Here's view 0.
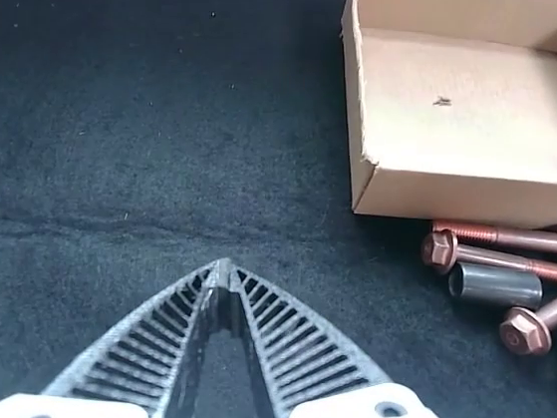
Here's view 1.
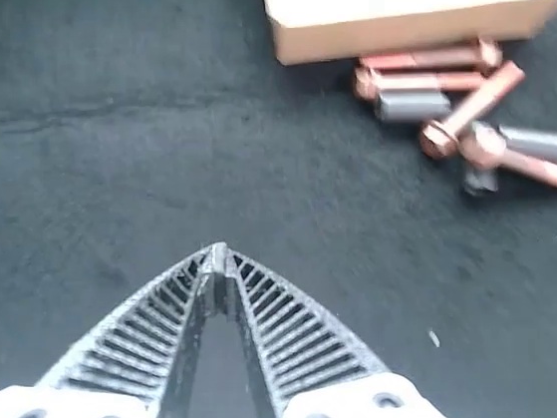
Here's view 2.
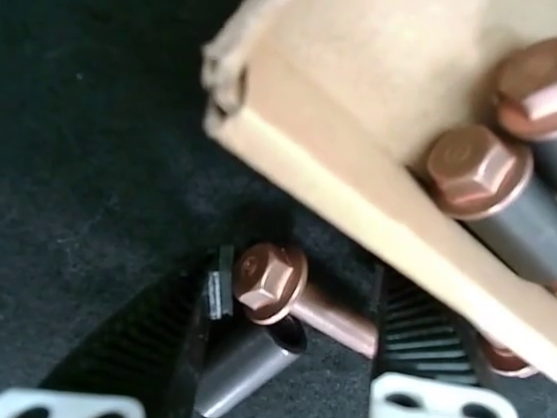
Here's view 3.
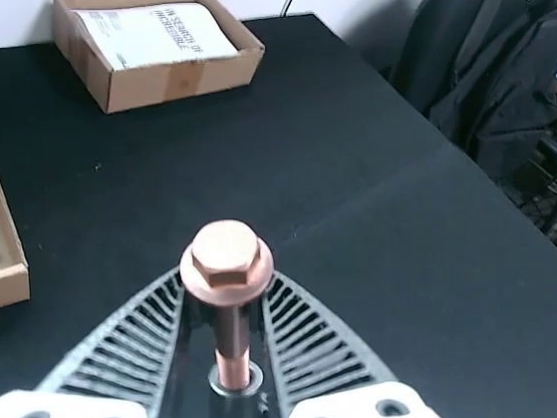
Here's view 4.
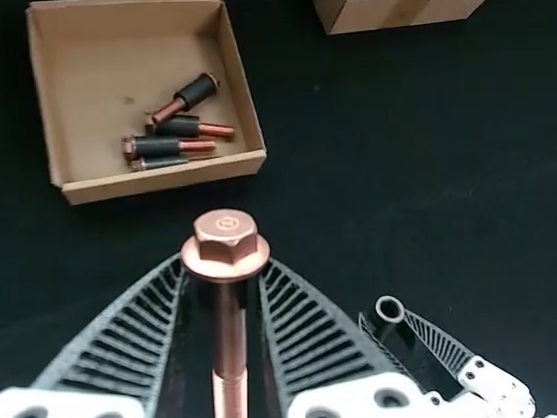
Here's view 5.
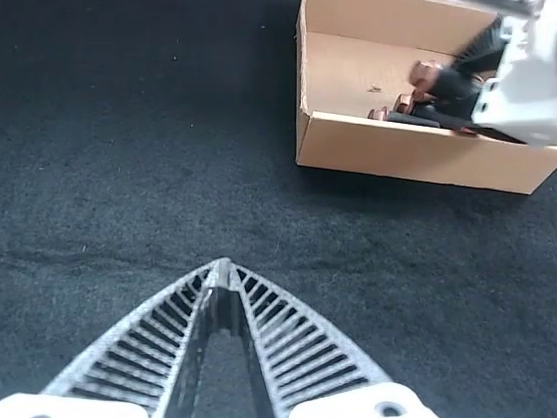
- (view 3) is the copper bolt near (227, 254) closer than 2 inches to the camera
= No.
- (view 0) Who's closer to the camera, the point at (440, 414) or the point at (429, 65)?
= point at (440, 414)
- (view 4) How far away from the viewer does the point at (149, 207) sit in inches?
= 14.7
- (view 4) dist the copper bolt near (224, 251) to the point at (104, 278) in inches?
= 10.4
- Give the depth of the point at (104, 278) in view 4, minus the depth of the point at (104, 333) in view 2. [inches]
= 10.1
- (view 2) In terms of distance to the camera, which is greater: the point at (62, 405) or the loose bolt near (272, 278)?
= loose bolt near (272, 278)
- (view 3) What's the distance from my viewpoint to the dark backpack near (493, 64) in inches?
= 31.5
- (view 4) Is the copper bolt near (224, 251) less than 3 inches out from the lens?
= No.
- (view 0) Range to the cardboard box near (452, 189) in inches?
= 7.0
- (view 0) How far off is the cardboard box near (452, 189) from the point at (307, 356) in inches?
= 4.4
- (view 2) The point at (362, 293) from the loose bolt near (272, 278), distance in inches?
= 1.3
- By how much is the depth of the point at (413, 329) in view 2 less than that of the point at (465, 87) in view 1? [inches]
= 6.1
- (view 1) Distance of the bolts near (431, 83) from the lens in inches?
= 9.4
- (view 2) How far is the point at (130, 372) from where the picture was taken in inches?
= 3.2
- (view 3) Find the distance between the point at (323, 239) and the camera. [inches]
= 16.0
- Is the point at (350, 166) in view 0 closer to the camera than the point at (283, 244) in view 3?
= Yes.
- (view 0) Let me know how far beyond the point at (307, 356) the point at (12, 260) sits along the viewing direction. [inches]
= 3.0
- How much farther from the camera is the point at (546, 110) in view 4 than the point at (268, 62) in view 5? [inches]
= 9.5
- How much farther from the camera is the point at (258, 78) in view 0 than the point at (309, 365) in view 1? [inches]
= 5.8
